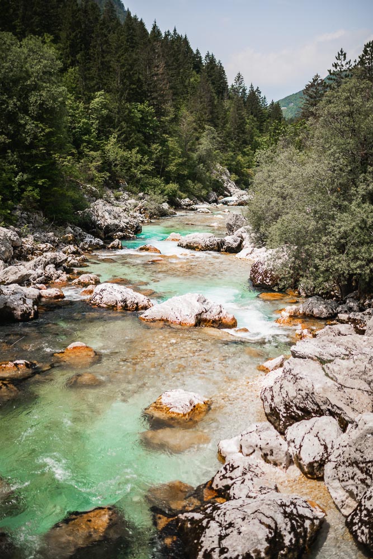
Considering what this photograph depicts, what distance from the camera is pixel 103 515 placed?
17.7 feet

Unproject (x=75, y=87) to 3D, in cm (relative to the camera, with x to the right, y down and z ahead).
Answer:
(-1505, -2599, 4725)

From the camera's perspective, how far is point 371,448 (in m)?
5.31

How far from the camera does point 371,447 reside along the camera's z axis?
5309 millimetres

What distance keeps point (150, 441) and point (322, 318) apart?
9.14 metres

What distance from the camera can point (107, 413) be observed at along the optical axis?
796cm

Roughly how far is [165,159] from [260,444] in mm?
50667

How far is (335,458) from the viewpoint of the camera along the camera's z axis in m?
5.77

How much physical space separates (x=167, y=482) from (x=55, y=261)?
15317mm

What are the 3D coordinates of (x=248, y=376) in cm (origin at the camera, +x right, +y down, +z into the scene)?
(169, 267, 960)

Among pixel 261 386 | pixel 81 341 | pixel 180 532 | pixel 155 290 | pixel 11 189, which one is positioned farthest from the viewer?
pixel 11 189

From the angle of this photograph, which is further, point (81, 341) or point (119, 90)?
point (119, 90)

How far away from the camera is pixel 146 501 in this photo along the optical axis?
571 cm

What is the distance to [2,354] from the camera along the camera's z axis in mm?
10492

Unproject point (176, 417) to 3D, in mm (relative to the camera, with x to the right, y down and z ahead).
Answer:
(-211, 3066, 7770)

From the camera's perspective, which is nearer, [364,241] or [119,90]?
[364,241]

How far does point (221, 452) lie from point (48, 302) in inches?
427

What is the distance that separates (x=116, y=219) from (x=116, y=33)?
42844 mm

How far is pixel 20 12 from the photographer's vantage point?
155 ft

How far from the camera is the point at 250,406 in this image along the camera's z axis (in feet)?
27.2

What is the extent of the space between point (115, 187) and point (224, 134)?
4438 centimetres

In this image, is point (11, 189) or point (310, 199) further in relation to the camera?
point (11, 189)

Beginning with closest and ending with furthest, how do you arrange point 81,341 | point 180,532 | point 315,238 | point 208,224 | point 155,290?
1. point 180,532
2. point 81,341
3. point 315,238
4. point 155,290
5. point 208,224
